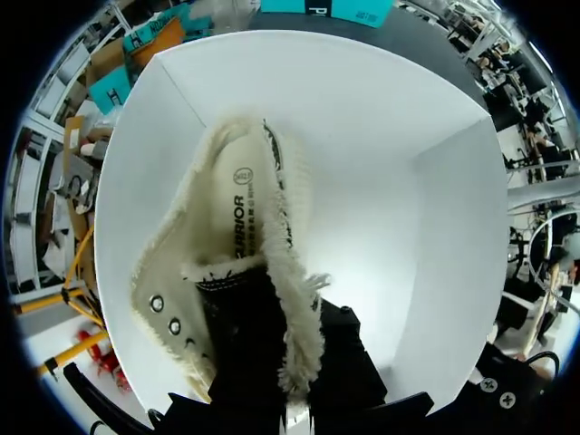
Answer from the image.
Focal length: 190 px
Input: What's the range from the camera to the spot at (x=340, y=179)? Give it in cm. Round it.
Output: 21 cm from the camera.
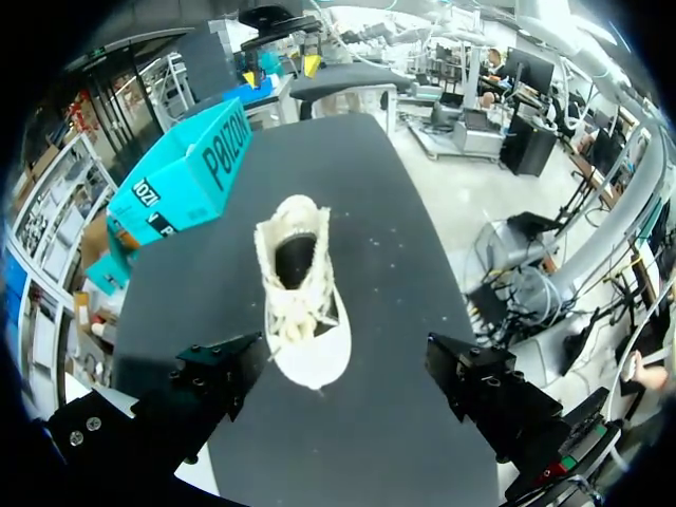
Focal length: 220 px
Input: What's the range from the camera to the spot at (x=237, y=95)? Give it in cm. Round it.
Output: 103 cm from the camera.
